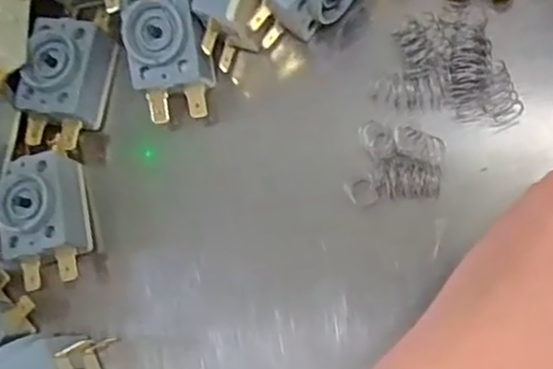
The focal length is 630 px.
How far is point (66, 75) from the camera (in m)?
0.229
